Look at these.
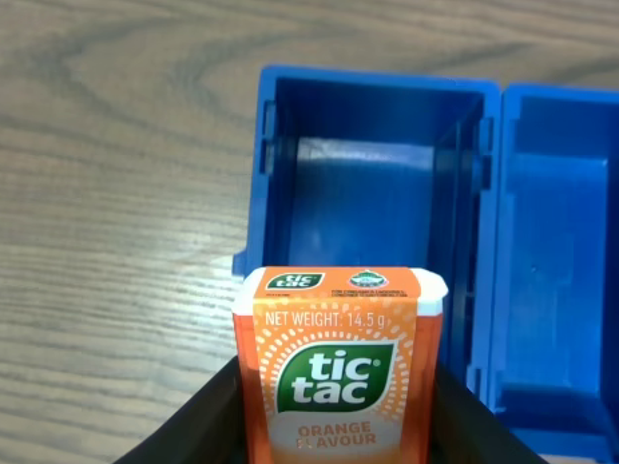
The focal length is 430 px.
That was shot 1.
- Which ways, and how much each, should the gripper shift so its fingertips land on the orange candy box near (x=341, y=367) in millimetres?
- right 3 millimetres, then up 21 millimetres, then back 15 millimetres
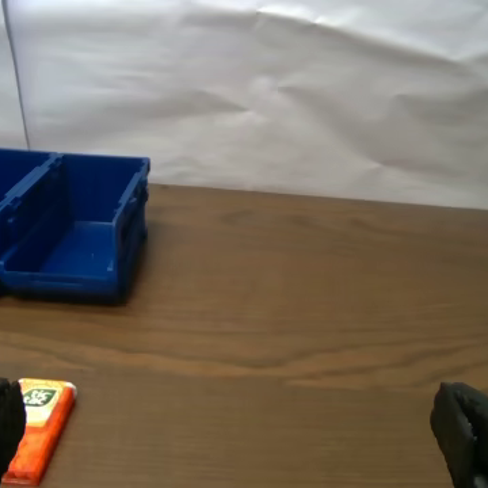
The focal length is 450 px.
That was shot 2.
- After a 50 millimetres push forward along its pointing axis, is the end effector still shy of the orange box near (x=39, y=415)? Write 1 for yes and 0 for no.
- 1
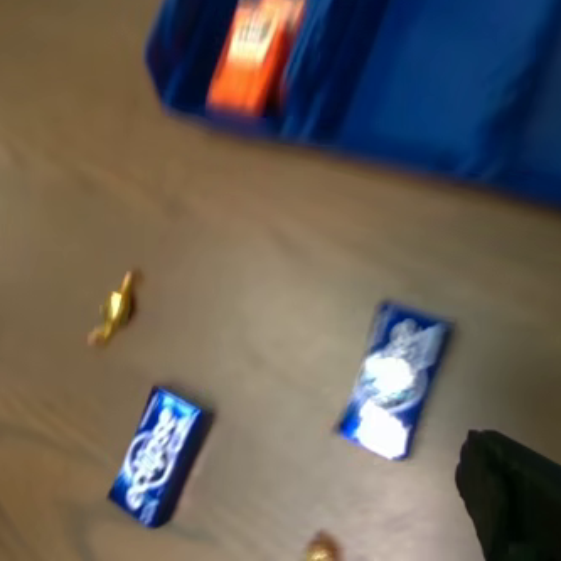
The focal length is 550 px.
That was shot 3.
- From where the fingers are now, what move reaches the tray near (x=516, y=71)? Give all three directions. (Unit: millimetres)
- right 169 millimetres, then up 22 millimetres, then forward 254 millimetres
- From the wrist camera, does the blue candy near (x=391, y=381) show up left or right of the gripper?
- right
